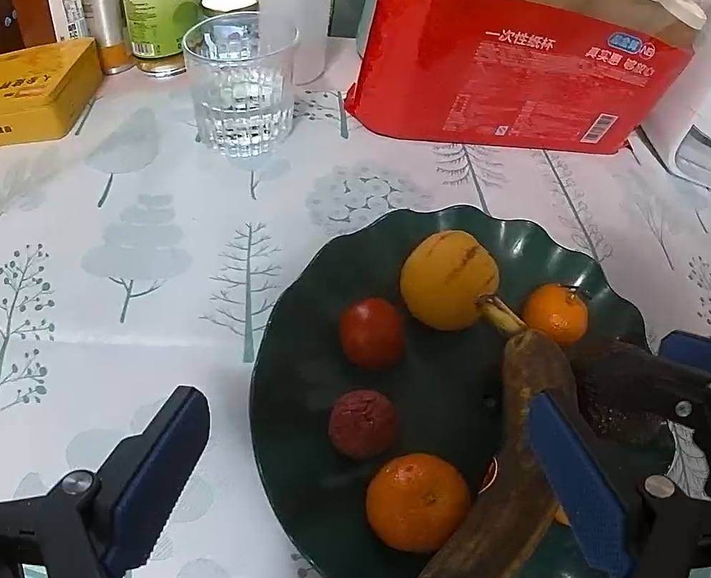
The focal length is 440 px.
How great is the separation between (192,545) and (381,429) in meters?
0.11

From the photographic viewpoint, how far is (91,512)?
0.215ft

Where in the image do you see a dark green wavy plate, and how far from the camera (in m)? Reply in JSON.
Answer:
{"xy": [295, 363], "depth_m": 0.213}

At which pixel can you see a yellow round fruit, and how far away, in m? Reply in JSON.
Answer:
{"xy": [449, 280], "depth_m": 0.212}

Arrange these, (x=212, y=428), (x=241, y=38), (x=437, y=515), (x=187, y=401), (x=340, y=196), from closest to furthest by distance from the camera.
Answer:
(x=187, y=401) → (x=437, y=515) → (x=212, y=428) → (x=340, y=196) → (x=241, y=38)

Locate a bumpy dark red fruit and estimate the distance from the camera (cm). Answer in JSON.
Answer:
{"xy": [363, 423], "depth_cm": 19.0}

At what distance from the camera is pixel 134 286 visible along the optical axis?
0.24 metres

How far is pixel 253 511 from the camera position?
7.43 inches

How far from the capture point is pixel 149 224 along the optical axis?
0.875 feet

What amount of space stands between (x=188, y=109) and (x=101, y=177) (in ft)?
0.32

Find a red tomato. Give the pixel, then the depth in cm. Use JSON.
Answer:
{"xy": [372, 334], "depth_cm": 21.4}

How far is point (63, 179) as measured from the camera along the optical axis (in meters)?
0.28

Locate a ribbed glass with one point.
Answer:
(242, 91)

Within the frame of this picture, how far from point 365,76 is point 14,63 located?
348 millimetres

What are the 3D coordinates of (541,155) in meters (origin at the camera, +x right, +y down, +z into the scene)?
(0.167, -0.119, 0.358)

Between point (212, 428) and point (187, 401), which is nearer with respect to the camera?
point (187, 401)

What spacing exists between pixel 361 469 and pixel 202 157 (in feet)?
0.80

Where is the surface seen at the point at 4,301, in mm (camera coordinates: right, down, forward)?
(-230, 10, 221)

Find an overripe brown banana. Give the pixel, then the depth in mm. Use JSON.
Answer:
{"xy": [510, 506], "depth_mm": 149}

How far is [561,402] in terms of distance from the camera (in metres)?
0.10

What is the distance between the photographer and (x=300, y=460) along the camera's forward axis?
0.19 metres

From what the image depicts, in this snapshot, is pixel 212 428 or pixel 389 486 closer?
pixel 389 486

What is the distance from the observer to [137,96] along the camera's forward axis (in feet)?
1.11
